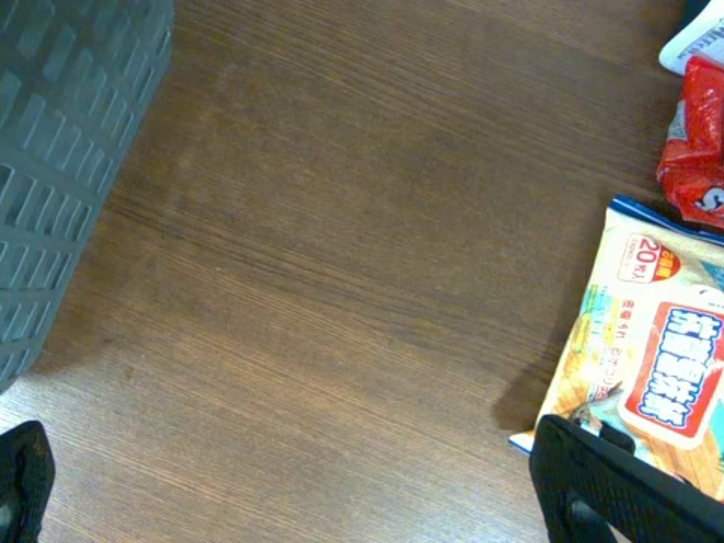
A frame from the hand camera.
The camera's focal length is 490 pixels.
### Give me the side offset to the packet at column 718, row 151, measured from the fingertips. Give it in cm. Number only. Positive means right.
32.1

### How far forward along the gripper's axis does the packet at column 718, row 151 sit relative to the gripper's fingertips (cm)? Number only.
30.0

